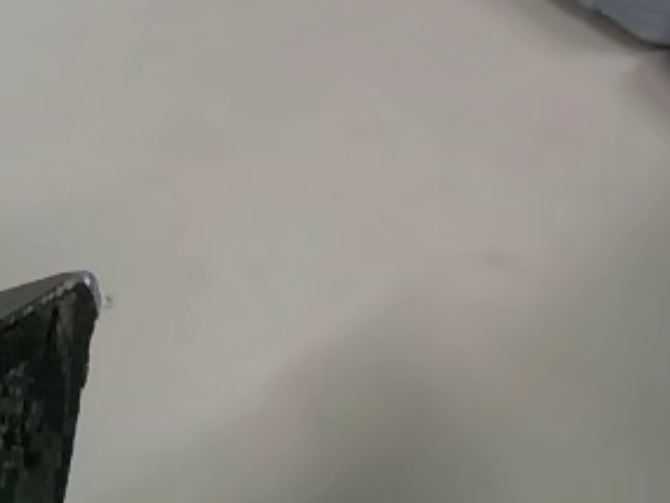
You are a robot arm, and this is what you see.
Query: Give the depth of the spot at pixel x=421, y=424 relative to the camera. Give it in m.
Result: 0.164 m
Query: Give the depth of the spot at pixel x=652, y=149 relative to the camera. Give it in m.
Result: 0.229 m
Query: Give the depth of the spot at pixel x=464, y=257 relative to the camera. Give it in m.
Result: 0.192 m
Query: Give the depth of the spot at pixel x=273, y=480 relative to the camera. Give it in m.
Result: 0.152 m
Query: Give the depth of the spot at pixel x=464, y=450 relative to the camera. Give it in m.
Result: 0.161 m
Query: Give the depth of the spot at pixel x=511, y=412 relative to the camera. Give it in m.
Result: 0.166 m
